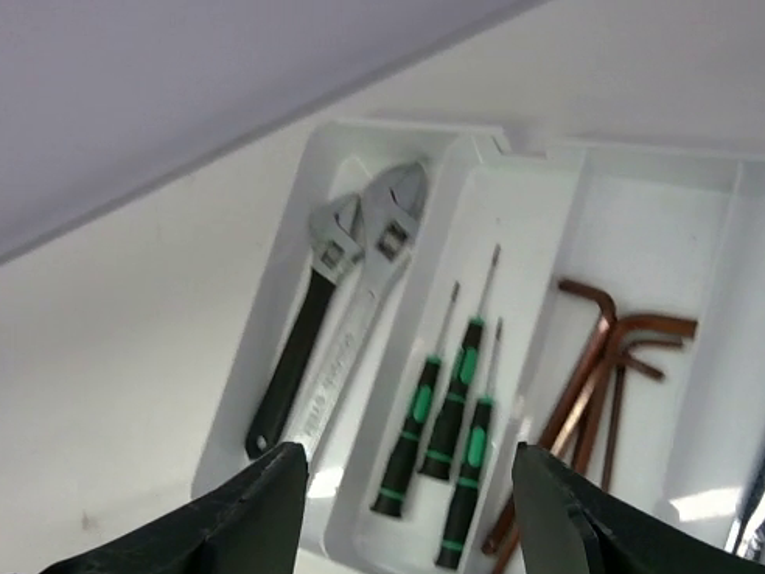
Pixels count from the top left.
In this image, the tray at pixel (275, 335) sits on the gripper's left.
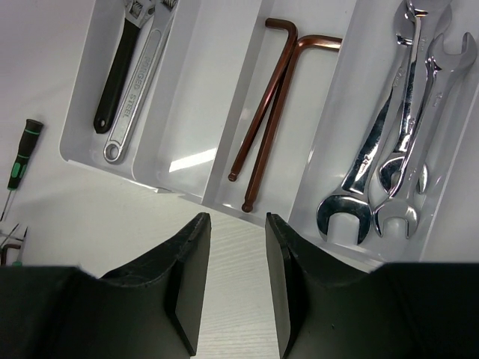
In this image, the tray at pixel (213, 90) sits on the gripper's left.
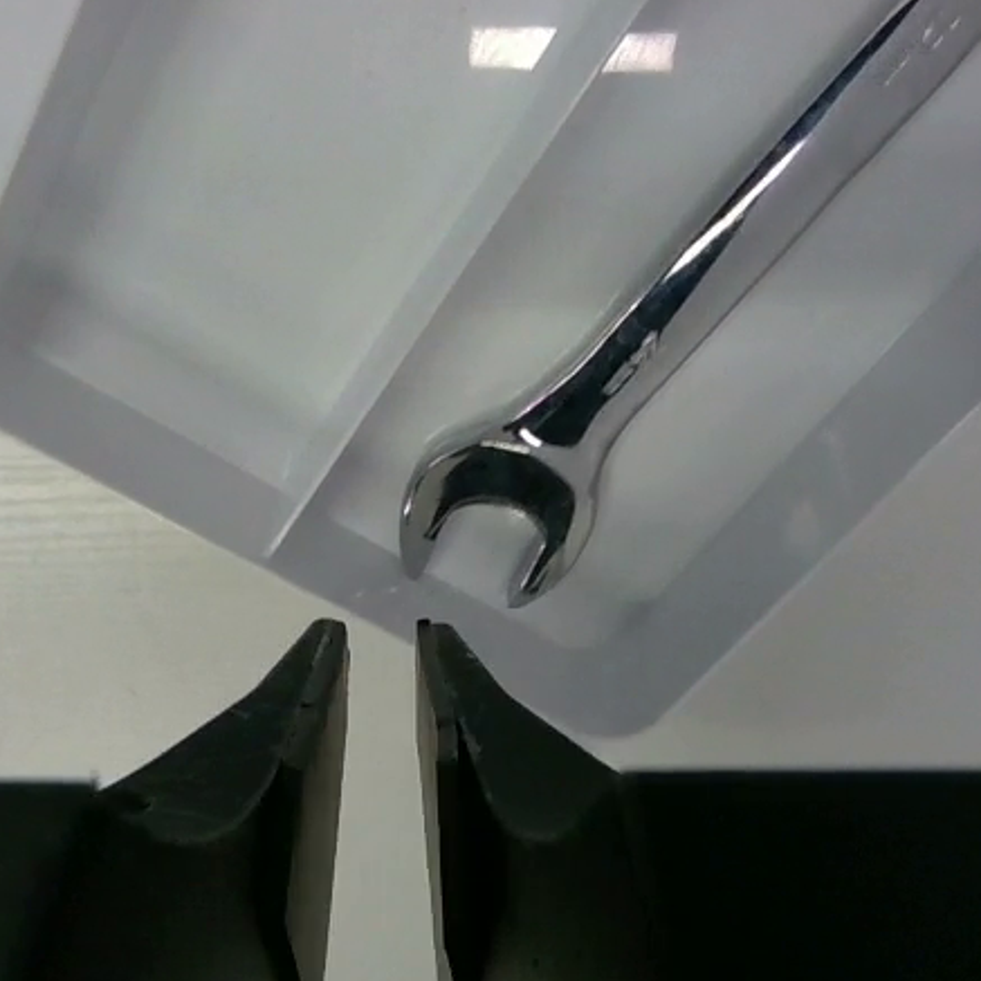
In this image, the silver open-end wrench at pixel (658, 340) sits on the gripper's right.
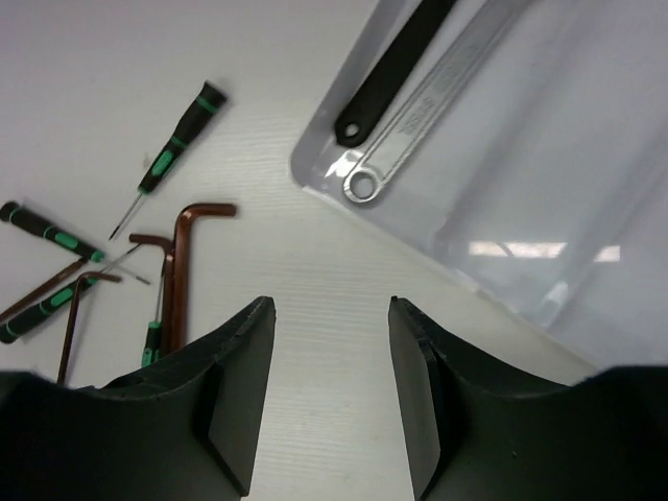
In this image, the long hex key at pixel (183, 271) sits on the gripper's left.
